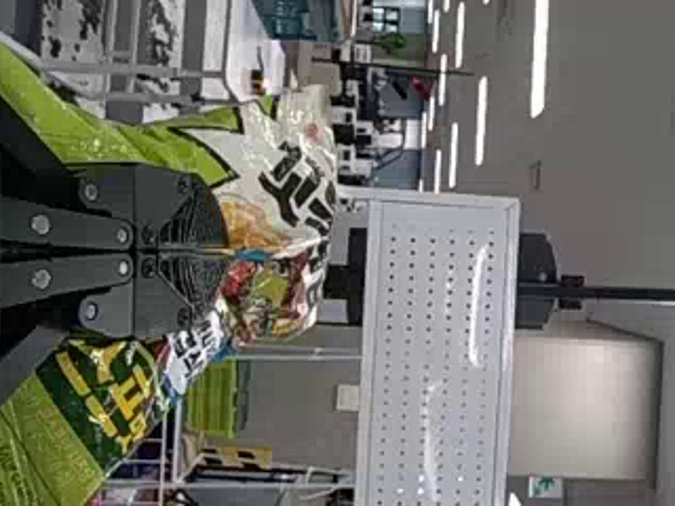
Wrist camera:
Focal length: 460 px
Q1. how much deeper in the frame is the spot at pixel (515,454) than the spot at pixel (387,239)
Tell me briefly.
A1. 5.2 ft more distance.

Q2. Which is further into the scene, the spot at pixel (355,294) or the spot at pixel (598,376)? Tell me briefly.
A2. The spot at pixel (598,376) is further away.

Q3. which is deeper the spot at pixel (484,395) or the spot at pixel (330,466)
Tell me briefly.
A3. Looks like the spot at pixel (330,466).

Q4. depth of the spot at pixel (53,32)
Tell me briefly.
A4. About 5.9 ft from the camera.

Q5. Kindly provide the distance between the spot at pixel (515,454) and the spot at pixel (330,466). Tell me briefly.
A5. Roughly 3.0 ft in a straight line.

